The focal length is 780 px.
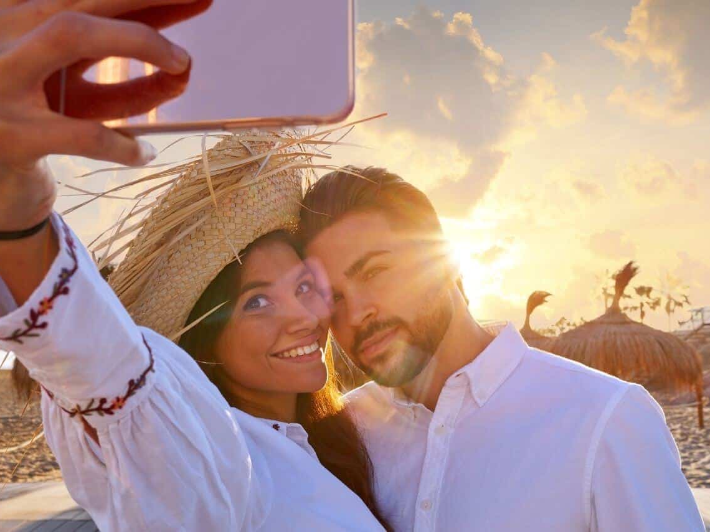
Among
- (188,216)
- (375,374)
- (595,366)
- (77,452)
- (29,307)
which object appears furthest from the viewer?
(595,366)

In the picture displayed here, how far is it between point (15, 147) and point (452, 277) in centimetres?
207

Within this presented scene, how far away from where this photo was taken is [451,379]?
2319mm

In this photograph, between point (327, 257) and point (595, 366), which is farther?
point (595, 366)

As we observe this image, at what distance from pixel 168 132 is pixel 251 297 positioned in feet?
5.09

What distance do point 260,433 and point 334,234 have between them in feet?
2.96

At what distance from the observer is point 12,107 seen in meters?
0.72

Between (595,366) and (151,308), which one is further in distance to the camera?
(595,366)

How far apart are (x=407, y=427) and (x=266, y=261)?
2.33 ft

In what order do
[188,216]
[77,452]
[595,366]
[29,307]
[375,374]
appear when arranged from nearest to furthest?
[29,307], [77,452], [188,216], [375,374], [595,366]

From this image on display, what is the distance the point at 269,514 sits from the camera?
1572 millimetres

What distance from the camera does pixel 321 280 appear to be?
8.21 feet

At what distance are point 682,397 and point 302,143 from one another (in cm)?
2484

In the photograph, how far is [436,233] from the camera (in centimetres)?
280

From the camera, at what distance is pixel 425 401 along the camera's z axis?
2.49 m

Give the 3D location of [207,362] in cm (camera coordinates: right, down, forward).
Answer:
(-44, 29, 231)

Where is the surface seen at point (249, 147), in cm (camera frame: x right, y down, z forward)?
(-28, -31, 203)

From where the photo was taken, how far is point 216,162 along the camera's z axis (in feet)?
6.47

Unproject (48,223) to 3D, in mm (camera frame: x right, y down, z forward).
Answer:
(-366, -51, 927)

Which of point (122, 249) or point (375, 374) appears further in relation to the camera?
point (375, 374)

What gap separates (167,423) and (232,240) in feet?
3.21

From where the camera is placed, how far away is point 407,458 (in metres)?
2.40

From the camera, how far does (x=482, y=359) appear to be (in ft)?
7.56
